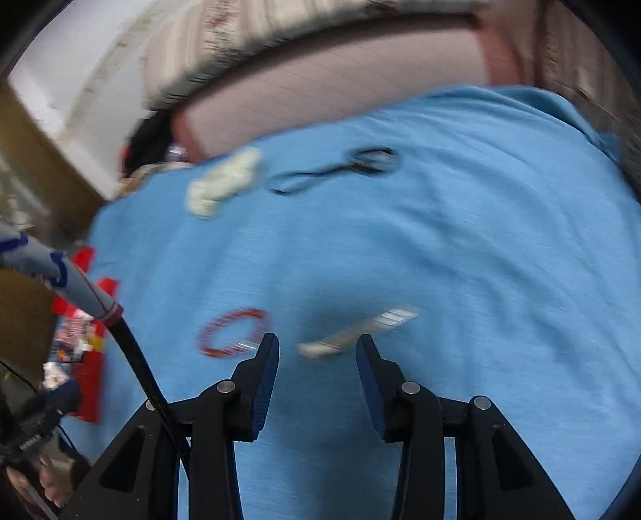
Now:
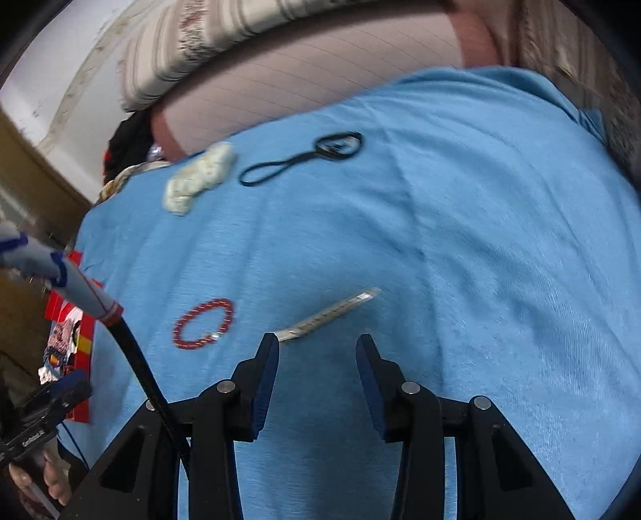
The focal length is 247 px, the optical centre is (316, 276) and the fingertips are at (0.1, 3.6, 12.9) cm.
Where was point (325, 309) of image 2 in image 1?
[362, 324]
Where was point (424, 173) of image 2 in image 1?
[456, 193]
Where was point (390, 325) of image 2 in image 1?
[423, 341]
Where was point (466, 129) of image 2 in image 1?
[492, 150]
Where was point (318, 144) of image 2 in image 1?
[352, 157]
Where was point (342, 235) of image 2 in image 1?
[378, 251]
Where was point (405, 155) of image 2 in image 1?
[437, 173]
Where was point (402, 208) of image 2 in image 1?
[436, 227]
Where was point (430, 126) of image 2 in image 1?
[458, 144]
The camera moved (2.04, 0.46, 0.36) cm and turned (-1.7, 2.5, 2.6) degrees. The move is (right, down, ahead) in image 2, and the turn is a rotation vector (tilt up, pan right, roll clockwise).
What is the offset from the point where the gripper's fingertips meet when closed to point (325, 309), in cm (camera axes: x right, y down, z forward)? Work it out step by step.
Same point in image 1: (362, 324)
Lens distortion: small
Without the rotation = (362, 324) rotated by (1.7, -2.5, -2.6) degrees = (353, 314)
Parallax in x = 353 − 325 = 28 px
Pixels from centre = 353 − 316 = 37 px
Depth = (focal length × move right − pixels from centre × move ahead) / parallax = (247 × 2.04 − 37 × 0.36) / 28 = (503.88 − 13.32) / 28 = 490.56 / 28 = 17.5 cm
Right of the camera = (x − centre x) × depth / focal length = (325 − 316) × 17.5 / 247 = 0.6 cm
Down from the camera = (y − centre y) × depth / focal length = (309 − 276) × 17.5 / 247 = 2.3 cm
Offset = (right, down, depth) − fingertips = (0.6, 2.3, 17.5) − (0.1, 3.6, 12.9) = (0.5, -1.3, 4.6) cm
Would closing now pinch that exact spot? no
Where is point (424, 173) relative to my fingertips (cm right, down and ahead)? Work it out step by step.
Same point in image 1: (456, 193)
Lens distortion: too large to triangulate
Estimated depth ≈ 18.6 cm
Right of the camera ≈ 9.3 cm
Down from the camera ≈ -8.9 cm
Offset = (right, down, depth) − fingertips = (9.3, -8.9, 18.6) − (0.1, 3.6, 12.9) = (9.2, -12.5, 5.7) cm
Would closing now pinch that exact spot? no
